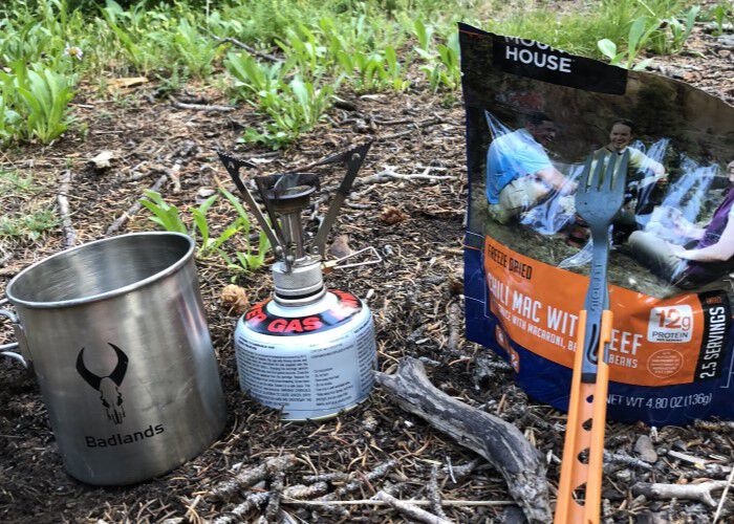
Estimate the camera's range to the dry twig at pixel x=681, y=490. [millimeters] Roughly 697 millimeters from the viewpoint.
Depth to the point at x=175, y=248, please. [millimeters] Estimated at 789 millimeters.
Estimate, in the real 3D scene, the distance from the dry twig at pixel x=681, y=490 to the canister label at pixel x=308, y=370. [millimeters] It's about 245 millimeters.
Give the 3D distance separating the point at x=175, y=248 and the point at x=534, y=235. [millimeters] The distance is about 242 millimeters.
